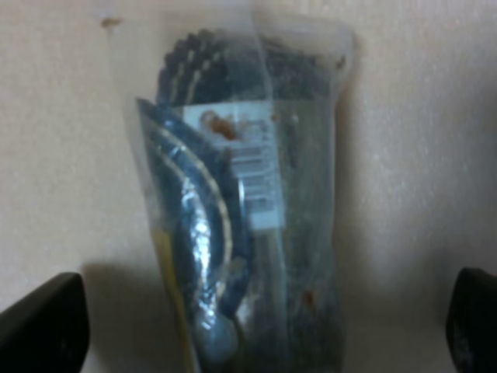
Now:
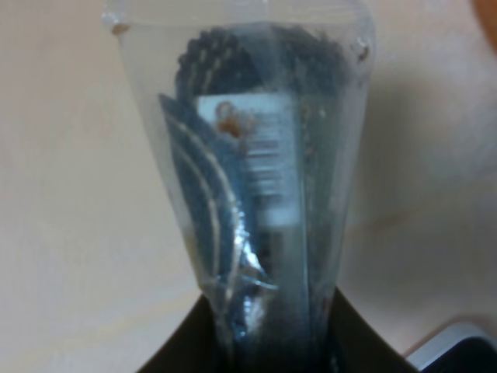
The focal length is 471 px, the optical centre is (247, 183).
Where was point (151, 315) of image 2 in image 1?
out of view
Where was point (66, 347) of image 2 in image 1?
out of view
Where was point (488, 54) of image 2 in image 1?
out of view
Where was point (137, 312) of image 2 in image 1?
out of view
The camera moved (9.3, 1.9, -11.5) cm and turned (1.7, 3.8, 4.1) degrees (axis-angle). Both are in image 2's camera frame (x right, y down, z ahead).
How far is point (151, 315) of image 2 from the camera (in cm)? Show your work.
Match in image 1: out of view, so can't triangulate
Depth ~ 23.1 cm
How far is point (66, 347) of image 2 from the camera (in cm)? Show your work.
Match in image 1: out of view, so can't triangulate
Depth ~ 23.1 cm
